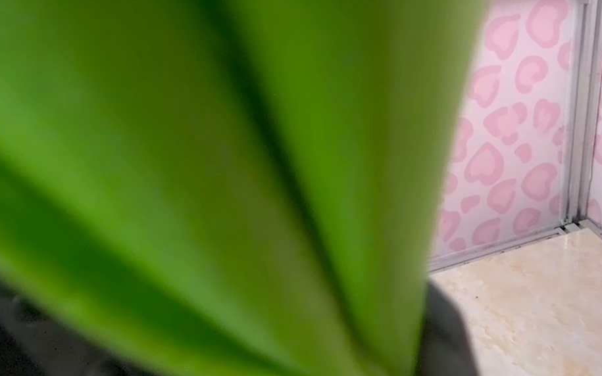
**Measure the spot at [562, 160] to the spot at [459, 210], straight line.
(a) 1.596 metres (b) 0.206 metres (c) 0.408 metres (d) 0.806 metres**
b

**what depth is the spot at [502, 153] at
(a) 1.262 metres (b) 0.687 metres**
b

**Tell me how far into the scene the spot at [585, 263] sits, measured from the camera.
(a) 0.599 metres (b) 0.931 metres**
a

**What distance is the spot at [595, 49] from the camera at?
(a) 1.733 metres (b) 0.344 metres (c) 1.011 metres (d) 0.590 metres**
d

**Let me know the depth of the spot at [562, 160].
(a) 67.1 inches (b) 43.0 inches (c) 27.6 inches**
c

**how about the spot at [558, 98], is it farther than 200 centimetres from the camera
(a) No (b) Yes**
a

